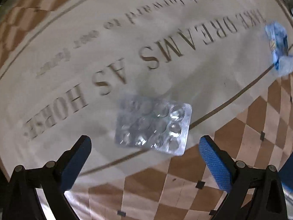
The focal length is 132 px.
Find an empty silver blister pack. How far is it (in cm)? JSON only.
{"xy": [154, 126], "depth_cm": 12.6}
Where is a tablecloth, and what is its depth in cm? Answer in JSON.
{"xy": [186, 59], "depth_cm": 12.9}
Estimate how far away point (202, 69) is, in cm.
12.6
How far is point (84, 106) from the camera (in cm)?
13.1
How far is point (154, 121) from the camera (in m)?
0.13
